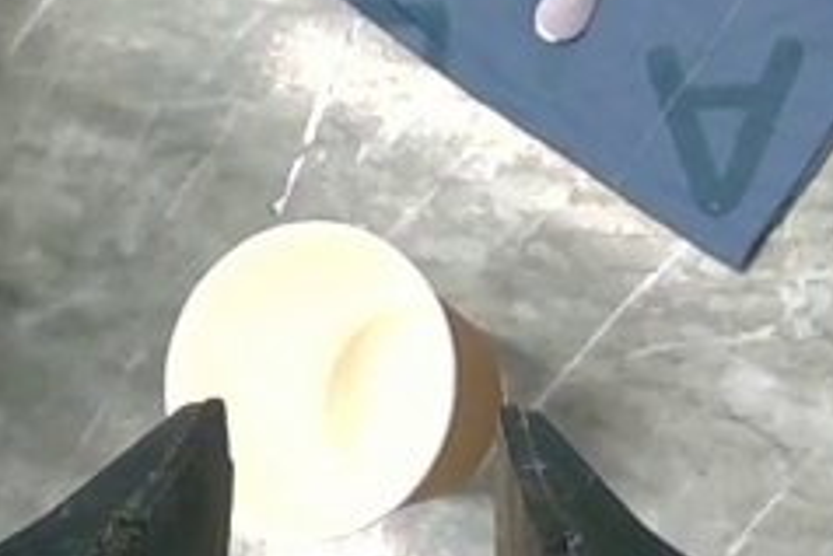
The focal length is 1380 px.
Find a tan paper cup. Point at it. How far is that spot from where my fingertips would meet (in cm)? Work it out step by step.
Where the fingertips would meet: at (354, 443), depth ≈ 14.9 cm
Tan paper cup: at (358, 386), depth ≈ 39.8 cm
Ahead = object depth - fingertip depth = 39.8 - 14.9 = 24.9 cm
Right of the fingertips ≈ -0.8 cm
Down from the fingertips ≈ 1.4 cm
Total distance = √(ahead² + right² + down²) = √(24.9² + (-0.8)² + 1.4²) = 25.0 cm
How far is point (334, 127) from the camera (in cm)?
49.3
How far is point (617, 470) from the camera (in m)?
0.438
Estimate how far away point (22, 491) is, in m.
0.520
